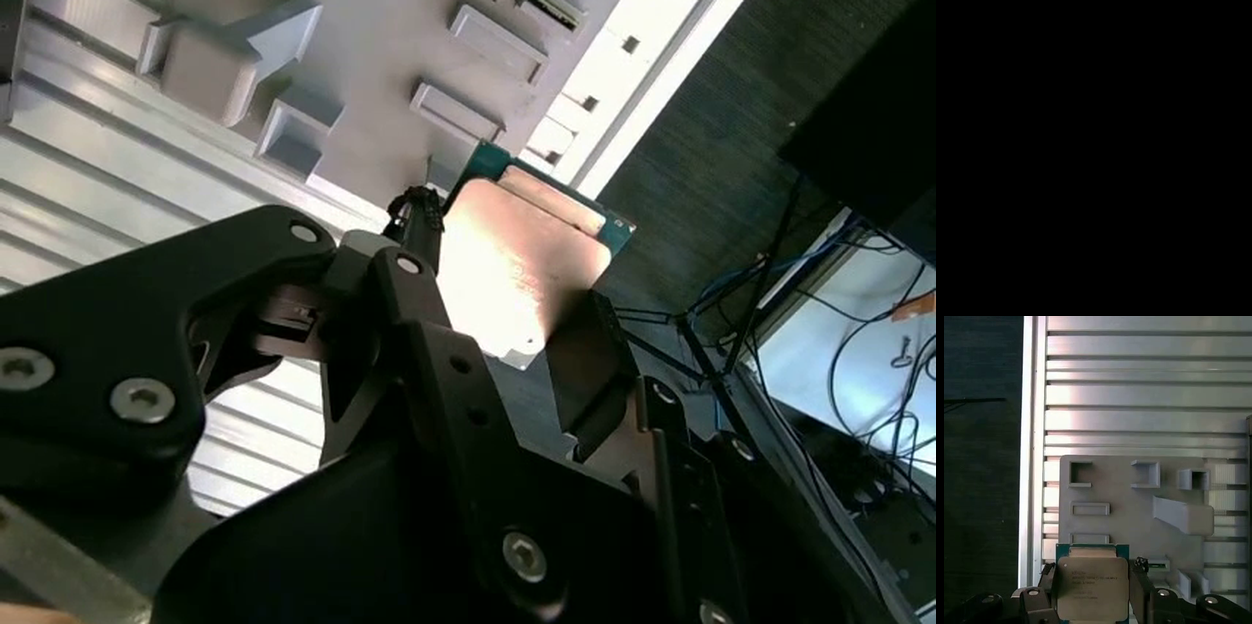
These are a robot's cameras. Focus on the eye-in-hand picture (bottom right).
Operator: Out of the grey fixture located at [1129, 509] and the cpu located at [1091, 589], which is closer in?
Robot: The nearer one is the cpu.
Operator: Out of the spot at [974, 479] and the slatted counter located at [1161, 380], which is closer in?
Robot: The nearer one is the slatted counter located at [1161, 380].
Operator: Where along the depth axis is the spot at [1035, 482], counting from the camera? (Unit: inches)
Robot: About 15.2 inches from the camera.
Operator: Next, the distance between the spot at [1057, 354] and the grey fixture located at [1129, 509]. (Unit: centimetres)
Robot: The distance is about 26.5 centimetres.
